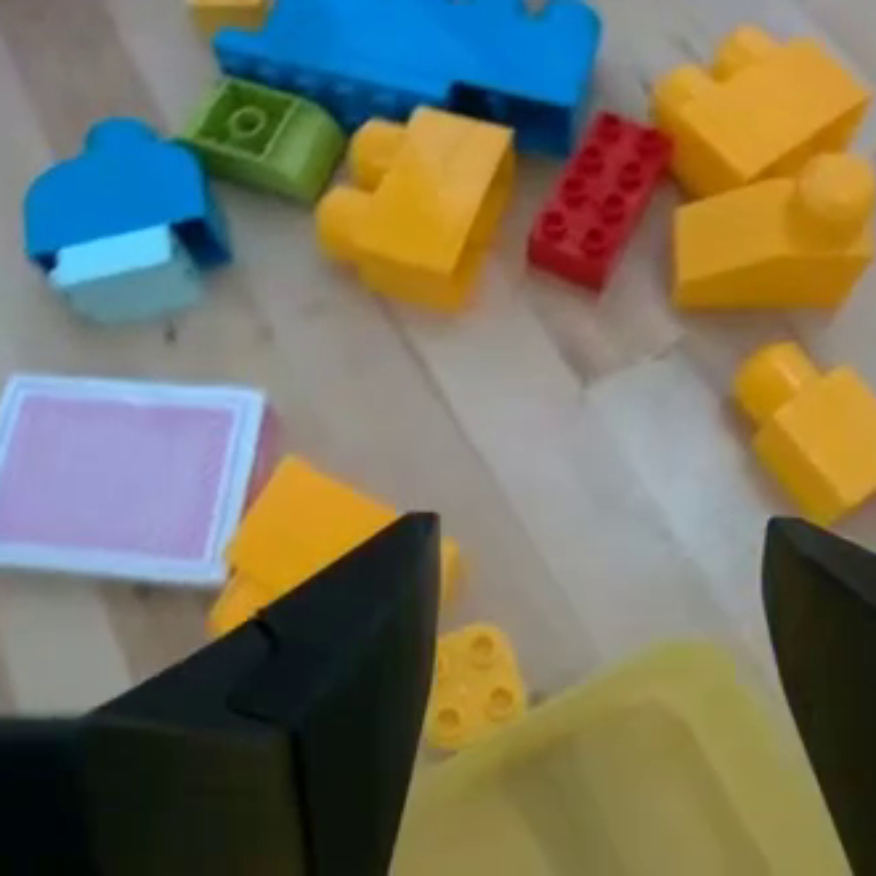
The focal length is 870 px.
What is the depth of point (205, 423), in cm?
28.7
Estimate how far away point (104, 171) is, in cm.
31.1
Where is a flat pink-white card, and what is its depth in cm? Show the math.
Pixel: (112, 476)
Opposite edges: (101, 578), (121, 380)
Apparent size = sqrt((121 - 101)**2 + (578 - 380)**2) = 199 px
Physical size ~ 6.7 cm
Distance = focal length * physical size / apparent size = 870 * 6.7 / 199 = 29.3 cm
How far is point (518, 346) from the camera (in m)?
0.316
